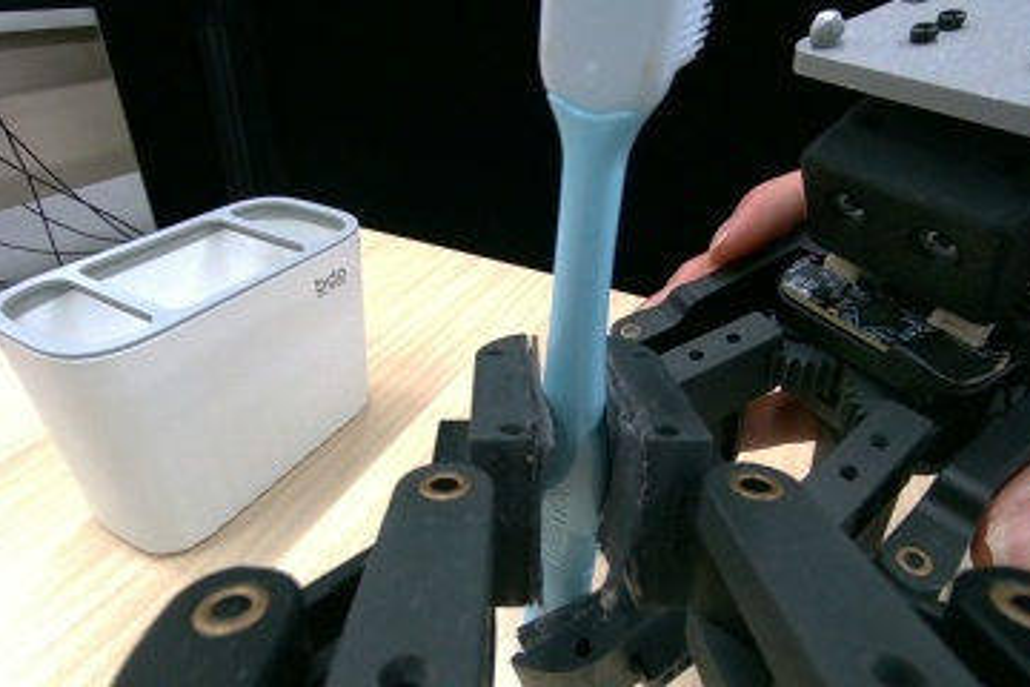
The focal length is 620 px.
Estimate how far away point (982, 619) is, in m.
0.05
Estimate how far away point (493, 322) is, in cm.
43.7
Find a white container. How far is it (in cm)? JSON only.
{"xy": [181, 342], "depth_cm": 22.8}
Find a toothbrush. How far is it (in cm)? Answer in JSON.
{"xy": [619, 44], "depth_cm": 6.8}
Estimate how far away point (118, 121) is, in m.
1.44
